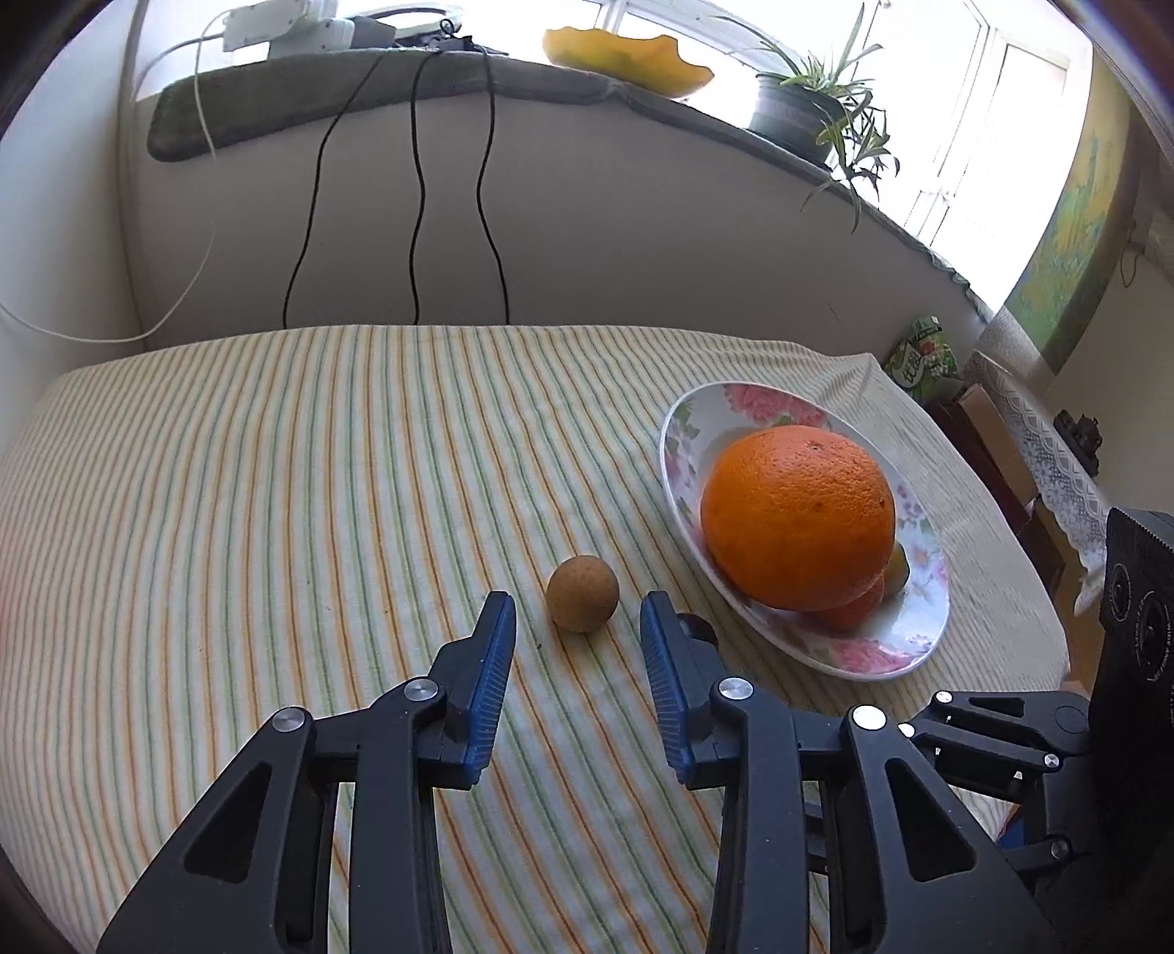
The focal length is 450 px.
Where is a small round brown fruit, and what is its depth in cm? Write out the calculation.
Position in the image: (585, 588)
Edge pixels: (582, 555), (582, 632)
Apparent size = 632 - 555 = 77 px
Real size ≈ 2.6 cm
Depth = focal length * real size / apparent size = 450 * 2.6 / 77 = 15.2 cm
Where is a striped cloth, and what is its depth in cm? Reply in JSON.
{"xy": [238, 528], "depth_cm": 13.9}
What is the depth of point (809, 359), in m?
0.367
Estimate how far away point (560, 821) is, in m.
0.105
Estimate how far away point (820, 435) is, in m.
0.140
